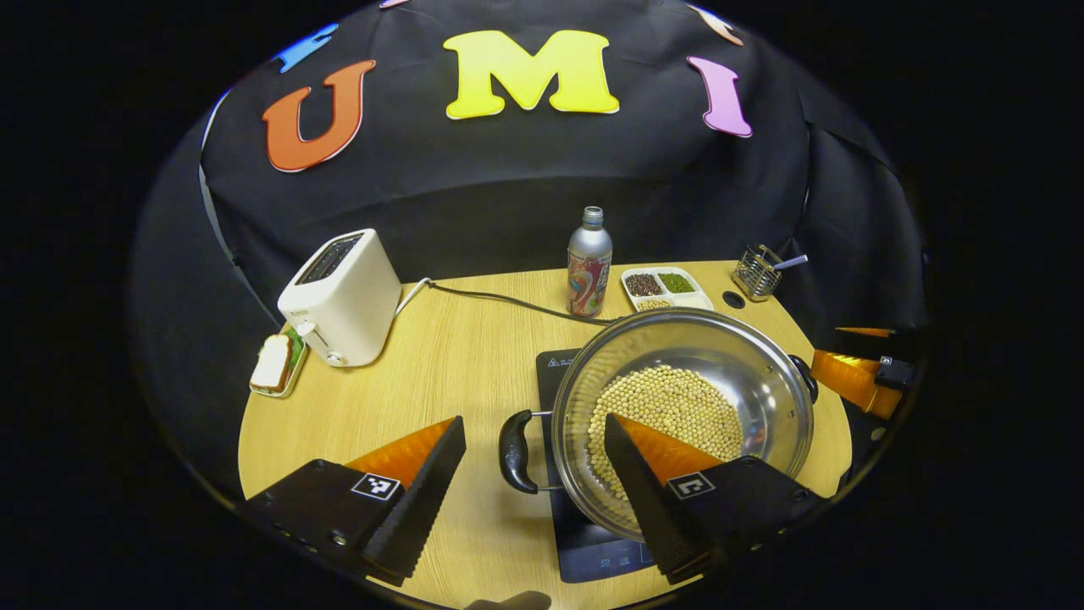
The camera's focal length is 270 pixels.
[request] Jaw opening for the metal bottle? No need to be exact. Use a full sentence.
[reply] The estimated width of the metal bottle is 0.06 m.
